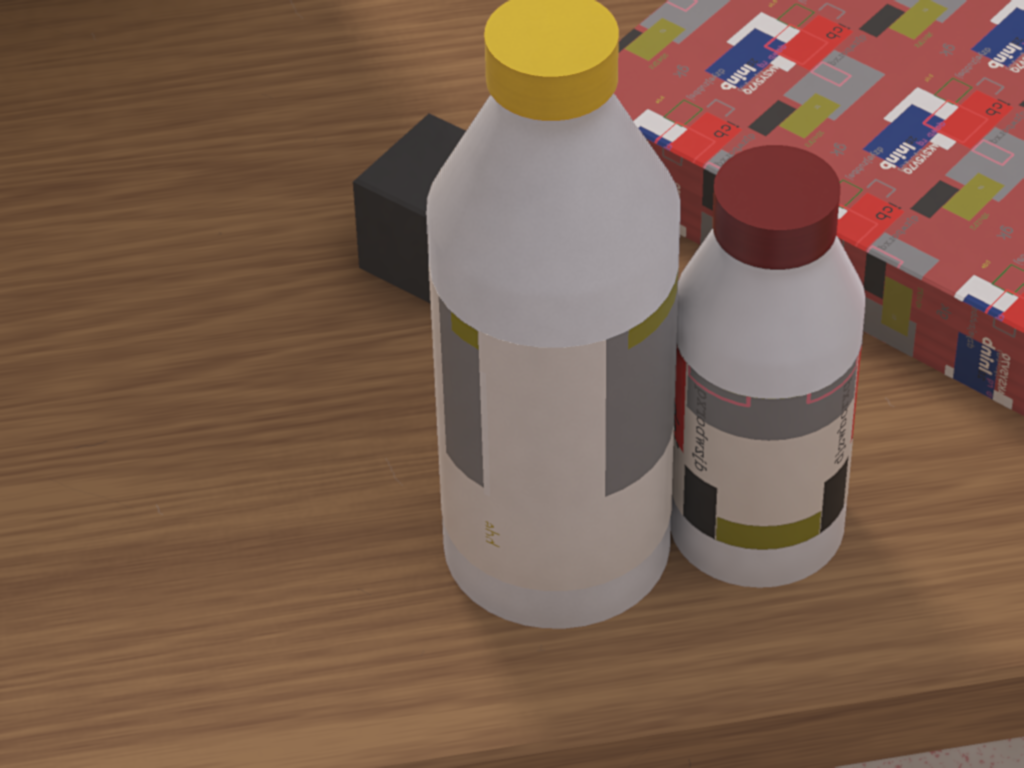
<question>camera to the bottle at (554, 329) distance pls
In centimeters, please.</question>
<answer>70.0 centimeters.</answer>
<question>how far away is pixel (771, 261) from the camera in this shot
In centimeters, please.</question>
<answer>71.4 centimeters.</answer>
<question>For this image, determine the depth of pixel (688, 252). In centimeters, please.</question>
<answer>87.5 centimeters.</answer>
